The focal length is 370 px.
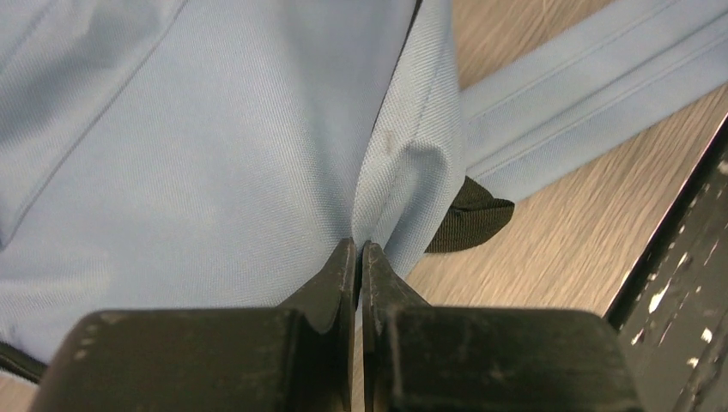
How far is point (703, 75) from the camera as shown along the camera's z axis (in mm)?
240

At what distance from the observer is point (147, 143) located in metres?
0.228

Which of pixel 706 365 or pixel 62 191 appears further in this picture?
pixel 62 191

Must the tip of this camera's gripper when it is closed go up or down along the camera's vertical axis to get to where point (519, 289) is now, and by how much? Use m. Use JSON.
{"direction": "down", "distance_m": 0.030}

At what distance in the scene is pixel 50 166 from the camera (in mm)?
227

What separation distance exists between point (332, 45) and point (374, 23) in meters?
0.033

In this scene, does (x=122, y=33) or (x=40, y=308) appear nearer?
(x=40, y=308)

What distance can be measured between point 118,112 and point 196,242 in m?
0.100

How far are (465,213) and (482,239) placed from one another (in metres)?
0.022

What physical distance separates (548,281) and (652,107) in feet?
0.454

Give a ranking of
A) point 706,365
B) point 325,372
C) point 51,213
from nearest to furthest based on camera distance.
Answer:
1. point 325,372
2. point 706,365
3. point 51,213

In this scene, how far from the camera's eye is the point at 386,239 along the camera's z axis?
17.1 centimetres

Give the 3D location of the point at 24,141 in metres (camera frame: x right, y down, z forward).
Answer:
(-0.212, -0.041, 0.229)

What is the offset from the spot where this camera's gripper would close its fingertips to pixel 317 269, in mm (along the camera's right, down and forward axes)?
(-22, 16, 55)

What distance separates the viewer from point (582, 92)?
9.57 inches

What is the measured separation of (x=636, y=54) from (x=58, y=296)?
0.392 metres

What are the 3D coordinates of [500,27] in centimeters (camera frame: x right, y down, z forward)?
(9.7, -12.7, 26.1)

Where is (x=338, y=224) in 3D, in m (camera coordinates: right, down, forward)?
(-0.014, 0.010, 0.212)

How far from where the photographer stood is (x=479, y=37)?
26.1cm

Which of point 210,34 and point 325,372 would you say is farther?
point 210,34

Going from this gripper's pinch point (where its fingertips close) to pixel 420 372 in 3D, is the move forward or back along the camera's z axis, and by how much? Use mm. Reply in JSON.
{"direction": "back", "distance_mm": 114}

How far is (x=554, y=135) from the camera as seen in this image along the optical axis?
0.235 metres

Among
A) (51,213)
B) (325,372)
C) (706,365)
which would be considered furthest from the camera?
(51,213)

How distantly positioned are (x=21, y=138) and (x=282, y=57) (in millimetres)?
171

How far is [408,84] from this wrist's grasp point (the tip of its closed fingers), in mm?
73

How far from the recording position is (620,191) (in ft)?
0.737

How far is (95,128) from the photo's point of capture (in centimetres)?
23.1
